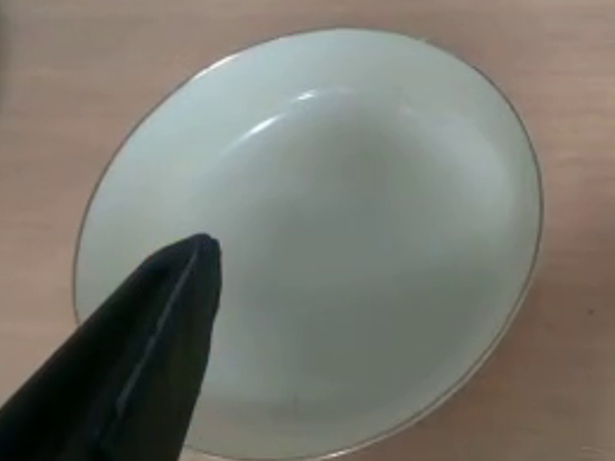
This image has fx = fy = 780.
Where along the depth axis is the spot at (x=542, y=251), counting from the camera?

239 millimetres

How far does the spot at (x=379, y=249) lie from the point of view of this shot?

259 millimetres

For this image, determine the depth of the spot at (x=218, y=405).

245 millimetres

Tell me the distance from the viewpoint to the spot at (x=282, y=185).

285 millimetres

